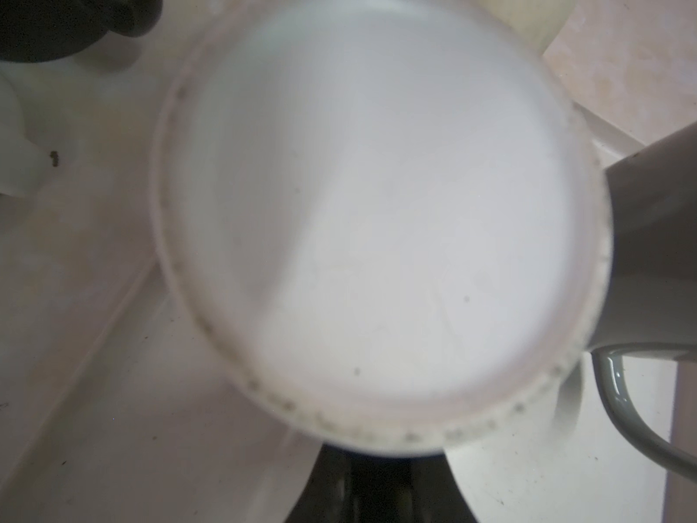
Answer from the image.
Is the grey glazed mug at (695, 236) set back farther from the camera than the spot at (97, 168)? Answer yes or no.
No
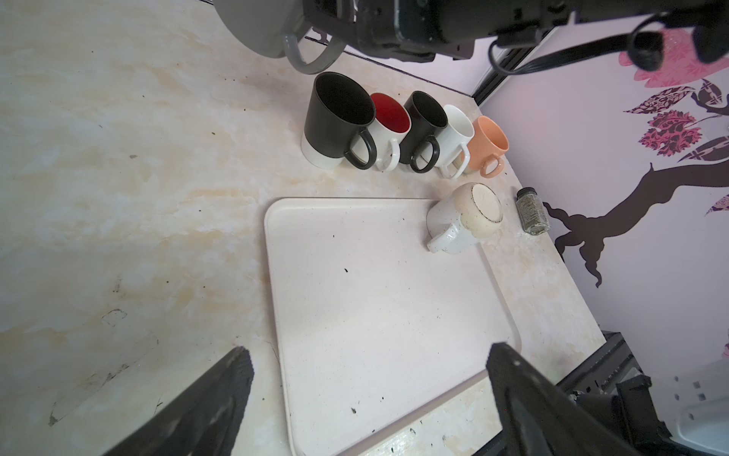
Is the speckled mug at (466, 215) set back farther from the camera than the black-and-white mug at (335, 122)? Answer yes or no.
Yes
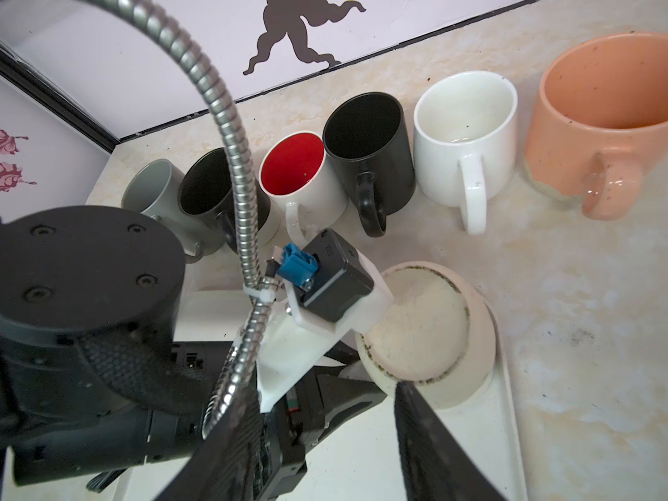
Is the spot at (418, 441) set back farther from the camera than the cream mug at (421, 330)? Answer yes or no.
No
